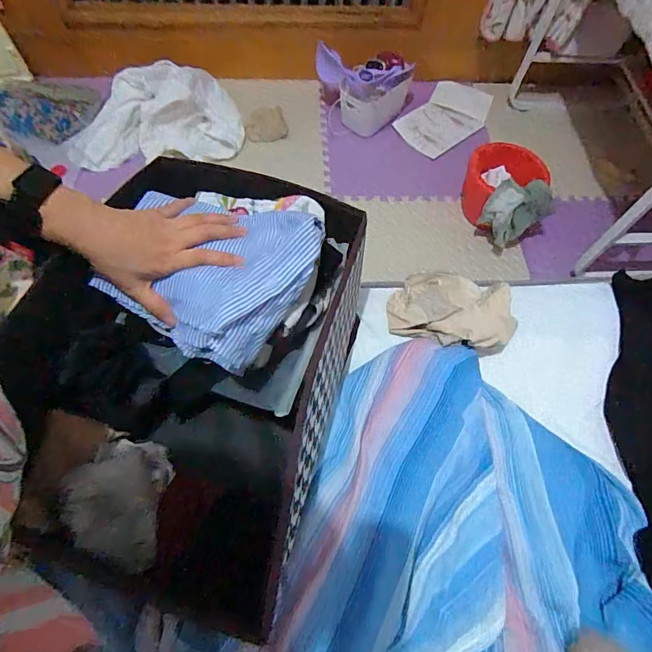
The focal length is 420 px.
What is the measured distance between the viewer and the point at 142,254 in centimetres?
42.5

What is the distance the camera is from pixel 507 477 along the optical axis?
19.68 inches

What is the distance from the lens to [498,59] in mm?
1436

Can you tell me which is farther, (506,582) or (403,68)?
(403,68)

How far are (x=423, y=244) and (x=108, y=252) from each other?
108.7 cm

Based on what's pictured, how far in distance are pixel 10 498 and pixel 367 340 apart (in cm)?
43.4

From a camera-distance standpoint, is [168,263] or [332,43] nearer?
[168,263]

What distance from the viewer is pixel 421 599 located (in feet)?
1.42

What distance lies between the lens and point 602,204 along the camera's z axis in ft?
4.46

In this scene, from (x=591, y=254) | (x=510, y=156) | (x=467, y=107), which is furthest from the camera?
(x=467, y=107)

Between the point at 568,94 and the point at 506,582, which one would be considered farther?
the point at 568,94

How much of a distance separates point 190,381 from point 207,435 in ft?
0.22

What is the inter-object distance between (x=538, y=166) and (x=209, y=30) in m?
1.17

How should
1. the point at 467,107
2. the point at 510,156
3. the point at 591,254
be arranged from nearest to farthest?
the point at 591,254 → the point at 510,156 → the point at 467,107

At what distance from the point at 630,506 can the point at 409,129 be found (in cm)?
130.2

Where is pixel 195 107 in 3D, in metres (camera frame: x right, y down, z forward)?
(-0.418, -0.699, 1.335)

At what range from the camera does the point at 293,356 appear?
47.2cm

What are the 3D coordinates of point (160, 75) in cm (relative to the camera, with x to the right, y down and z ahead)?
(-50.7, -76.9, 127.8)

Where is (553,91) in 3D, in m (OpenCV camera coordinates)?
(0.822, -0.849, 1.504)

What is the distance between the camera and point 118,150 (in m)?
1.37

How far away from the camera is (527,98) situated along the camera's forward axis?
155.3 cm

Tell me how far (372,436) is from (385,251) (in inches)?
37.79

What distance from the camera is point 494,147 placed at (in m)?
1.22
